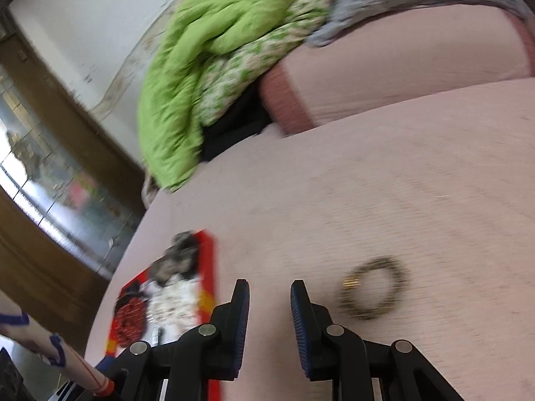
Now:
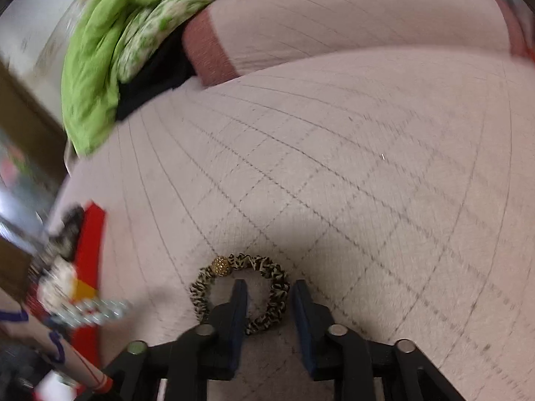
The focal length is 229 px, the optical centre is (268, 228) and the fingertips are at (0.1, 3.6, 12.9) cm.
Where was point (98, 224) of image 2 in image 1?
[210, 249]
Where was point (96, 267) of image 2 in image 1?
[212, 284]
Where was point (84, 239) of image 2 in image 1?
[203, 259]
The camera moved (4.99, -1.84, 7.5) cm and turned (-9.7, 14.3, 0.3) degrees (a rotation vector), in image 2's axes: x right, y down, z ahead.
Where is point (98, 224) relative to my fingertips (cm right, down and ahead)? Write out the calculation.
In image 1: (210, 249)
Lens distortion: too large to triangulate
Depth: about 23.9 cm
Right of the camera: about -22.3 cm
Down from the camera: about -0.5 cm
From the fingertips = (right, down, depth) - fingertips = (-22.3, -0.5, 23.9) - (0.1, 3.6, 12.9) = (-22.4, -4.1, 11.0) cm
Would the fingertips close on that exact spot? no
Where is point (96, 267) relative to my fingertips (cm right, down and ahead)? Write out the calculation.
In image 1: (212, 284)
Lens distortion: too large to triangulate
Depth: about 20.6 cm
Right of the camera: about -19.8 cm
Down from the camera: about 4.5 cm
From the fingertips = (right, down, depth) - fingertips = (-19.8, 4.5, 20.6) - (0.1, 3.6, 12.9) = (-19.9, 0.9, 7.7) cm
Would the fingertips close on that exact spot? no
